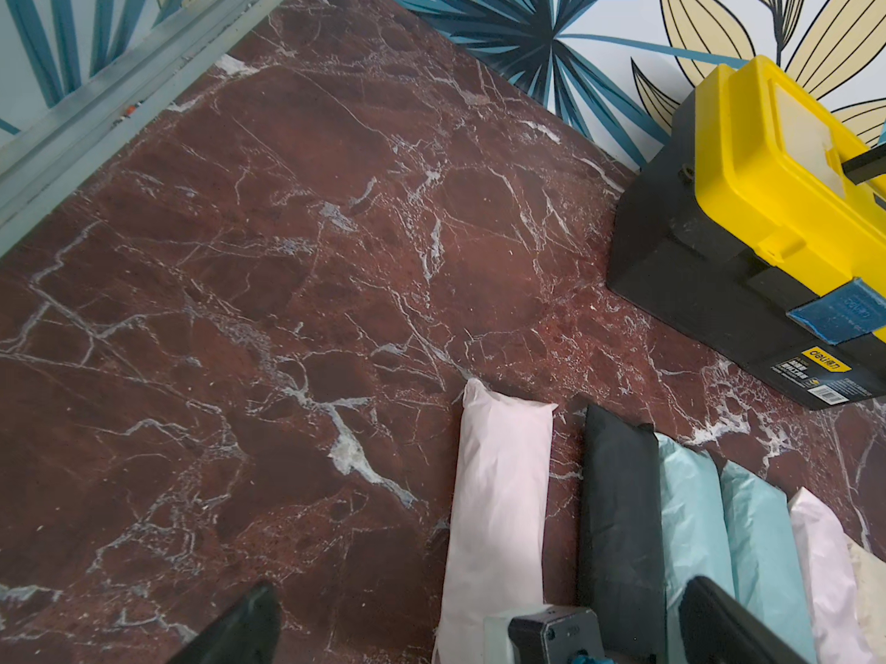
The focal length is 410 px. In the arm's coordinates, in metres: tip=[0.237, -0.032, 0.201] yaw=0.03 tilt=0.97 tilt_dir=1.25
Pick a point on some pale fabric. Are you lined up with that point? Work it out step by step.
Pale fabric: pixel (492, 581)
Where the gripper would land if lowered vertically: (343, 570)
Offset right in the image ~ 0.082 m
Offset up in the image ~ -0.005 m
Image right, in the arm's axes = (cos(yaw), sin(yaw)) = (cos(0.03), sin(0.03)) = (1.000, 0.030)
Image up, in the arm's axes = (-sin(yaw), cos(yaw)) = (-0.030, 1.000)
Move = offset right * image right + offset up * image up = 0.082 * (1.000, 0.030) + (-0.005) * (-0.030, 1.000) = (0.082, -0.003) m
Goal = tip + move = (0.237, -0.032) + (0.082, -0.003) = (0.319, -0.035) m
Length of the move = sqrt(0.082**2 + (-0.003)**2) = 0.082 m
Lined up (within 0.02 m)? 0.082 >= 0.02, so no
